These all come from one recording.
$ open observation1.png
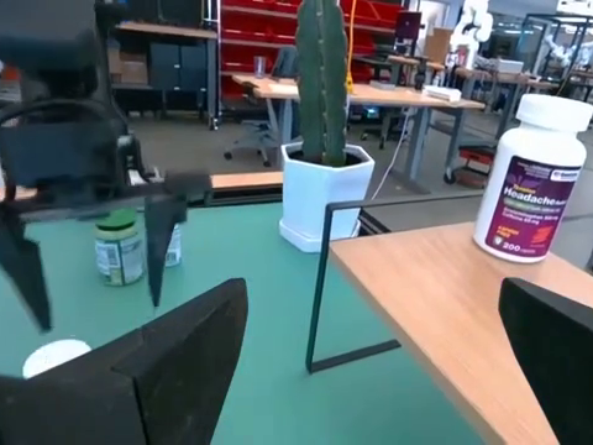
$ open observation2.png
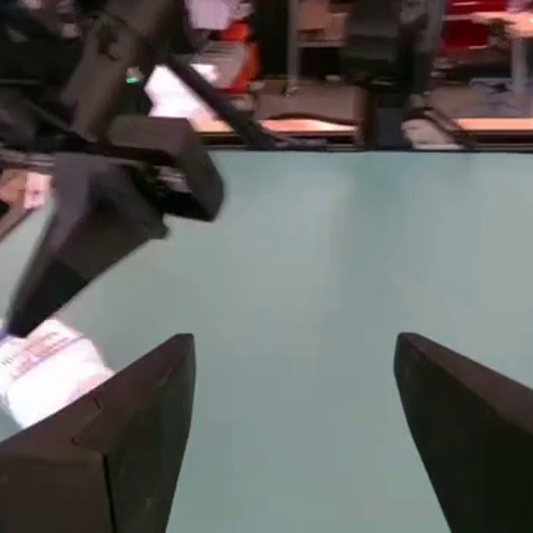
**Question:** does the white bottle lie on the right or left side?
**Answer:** left

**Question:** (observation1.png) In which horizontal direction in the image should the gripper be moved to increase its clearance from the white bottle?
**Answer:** left

